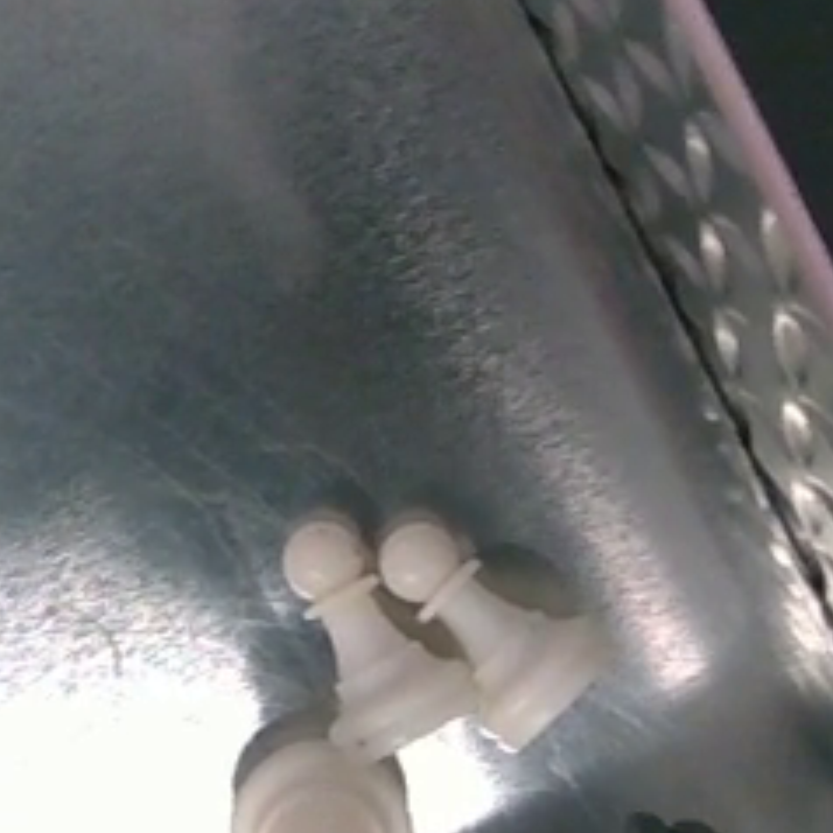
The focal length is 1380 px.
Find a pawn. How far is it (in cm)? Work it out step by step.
Location: (537, 663)
Endpoints: (396, 527), (572, 703)
Span in pixels = sqrt((572 - 396)^2 + (703 - 527)^2) = 249 px
True span: about 2.5 cm
Depth = focal length * true span / span in pixels = 1380 * 2.5 / 249 = 13.9 cm
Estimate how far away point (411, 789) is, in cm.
14.9
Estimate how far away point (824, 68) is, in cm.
14.3
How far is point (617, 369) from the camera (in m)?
0.144
